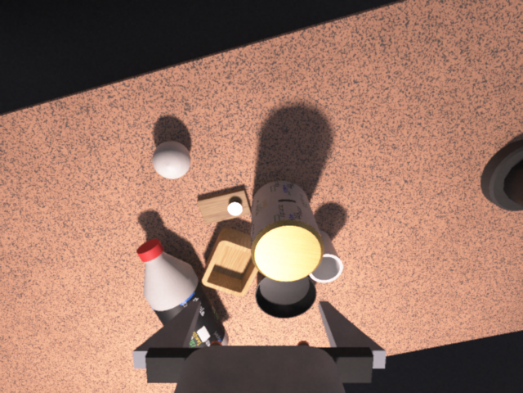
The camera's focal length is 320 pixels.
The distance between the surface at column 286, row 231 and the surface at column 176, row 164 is 0.142 m.
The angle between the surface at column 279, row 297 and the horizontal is 0°.
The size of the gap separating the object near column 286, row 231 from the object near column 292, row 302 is 0.050 m.
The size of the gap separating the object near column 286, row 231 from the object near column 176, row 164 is 0.087 m.
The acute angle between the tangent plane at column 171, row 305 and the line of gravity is 80°.
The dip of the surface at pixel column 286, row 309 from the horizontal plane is 69°.
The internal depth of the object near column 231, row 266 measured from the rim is 0.027 m.
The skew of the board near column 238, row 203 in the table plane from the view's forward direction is 79°.
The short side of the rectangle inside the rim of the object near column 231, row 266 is 0.050 m.
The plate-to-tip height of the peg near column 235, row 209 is 0.008 m.
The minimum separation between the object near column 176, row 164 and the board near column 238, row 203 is 0.043 m.
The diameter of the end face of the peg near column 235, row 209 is 0.018 m.
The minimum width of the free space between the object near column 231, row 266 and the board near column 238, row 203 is 0.014 m.
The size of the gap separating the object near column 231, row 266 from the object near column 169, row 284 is 0.006 m.
